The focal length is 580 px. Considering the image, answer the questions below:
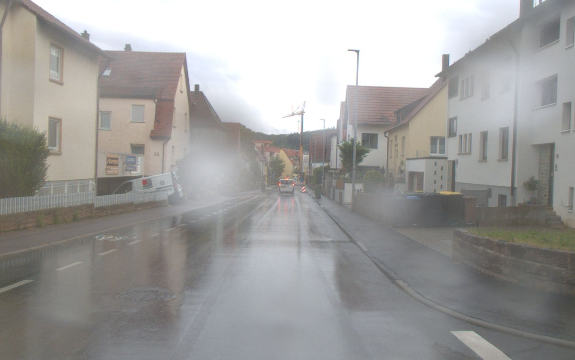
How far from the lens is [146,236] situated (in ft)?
138

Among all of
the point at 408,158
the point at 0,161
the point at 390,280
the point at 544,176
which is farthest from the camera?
the point at 408,158

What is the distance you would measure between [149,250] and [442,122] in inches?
890

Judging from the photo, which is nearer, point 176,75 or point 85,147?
point 85,147

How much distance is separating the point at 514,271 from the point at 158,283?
5.10m

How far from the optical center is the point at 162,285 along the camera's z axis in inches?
322

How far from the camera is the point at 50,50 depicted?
23.0m

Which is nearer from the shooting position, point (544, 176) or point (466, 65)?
point (544, 176)

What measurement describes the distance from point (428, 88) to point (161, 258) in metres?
26.1

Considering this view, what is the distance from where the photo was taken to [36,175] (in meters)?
20.7

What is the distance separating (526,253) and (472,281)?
897 mm

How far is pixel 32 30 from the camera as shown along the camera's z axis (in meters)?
21.8

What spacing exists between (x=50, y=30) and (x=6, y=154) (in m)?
5.38

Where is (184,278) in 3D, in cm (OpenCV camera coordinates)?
(-156, 141, 879)

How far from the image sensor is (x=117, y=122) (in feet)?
138

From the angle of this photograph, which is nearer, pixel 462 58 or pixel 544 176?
pixel 544 176

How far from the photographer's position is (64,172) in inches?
974

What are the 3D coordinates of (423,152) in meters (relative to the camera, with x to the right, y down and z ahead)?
(9.54, -1.82, 40.85)

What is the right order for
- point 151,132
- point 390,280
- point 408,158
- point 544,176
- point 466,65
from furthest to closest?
1. point 151,132
2. point 408,158
3. point 466,65
4. point 544,176
5. point 390,280

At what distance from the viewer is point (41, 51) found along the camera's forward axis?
22.2 meters

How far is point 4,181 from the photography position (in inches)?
805

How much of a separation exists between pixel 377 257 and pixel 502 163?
1402 centimetres

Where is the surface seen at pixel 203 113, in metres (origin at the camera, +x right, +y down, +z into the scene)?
(-9.69, -7.34, 67.02)
